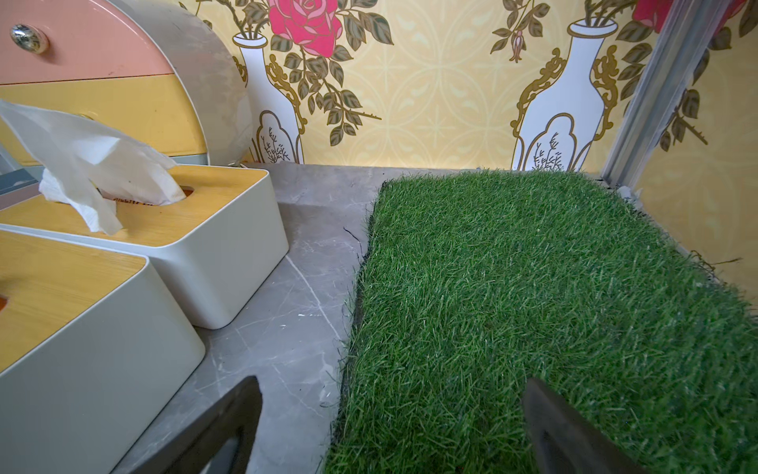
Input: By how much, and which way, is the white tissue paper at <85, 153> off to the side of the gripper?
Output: 21.1 cm to the left
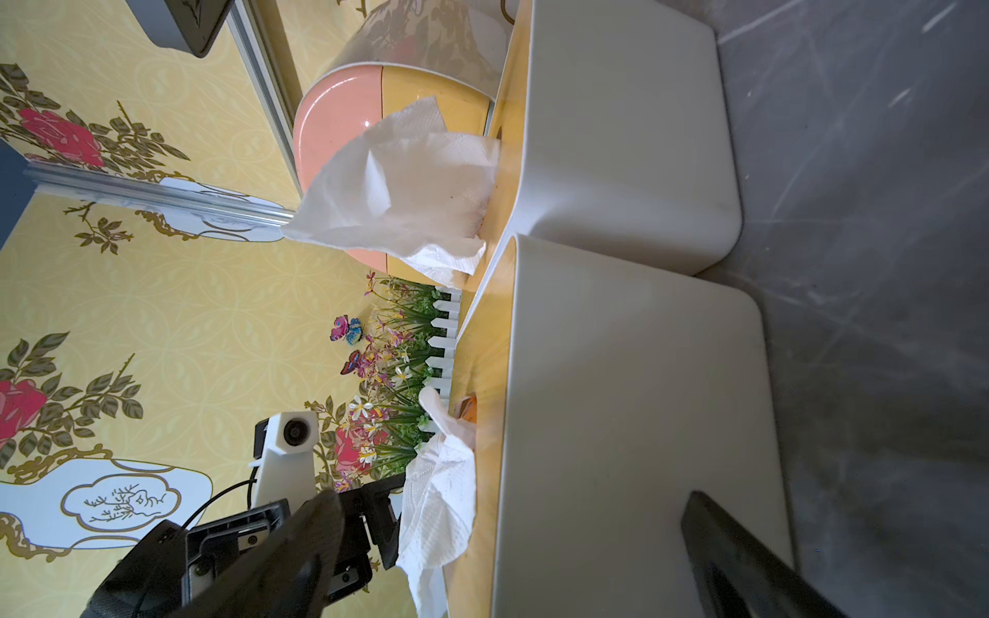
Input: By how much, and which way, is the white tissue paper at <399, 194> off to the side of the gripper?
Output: 5.2 cm to the left
